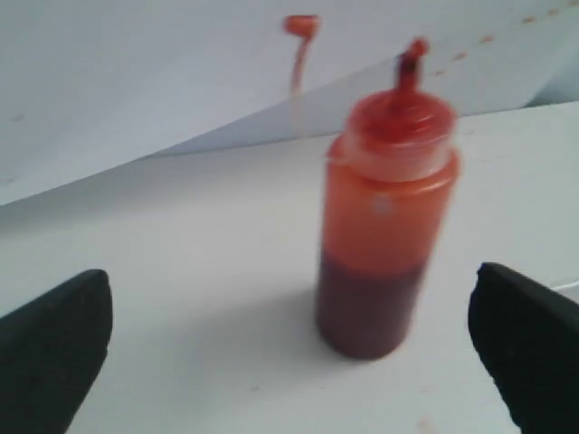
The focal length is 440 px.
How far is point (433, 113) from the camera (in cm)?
21.1
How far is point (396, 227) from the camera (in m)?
0.222
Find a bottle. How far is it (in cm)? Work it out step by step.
Location: (393, 162)
Endpoints: (326, 178), (442, 216)
Apparent span = √((442 − 326)² + (216 − 178)²) = 122 px
Real span ≈ 6.3 cm
Depth = focal length × real span / apparent span = 440 × 6.3 / 122 = 22.7 cm
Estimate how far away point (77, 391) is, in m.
0.090
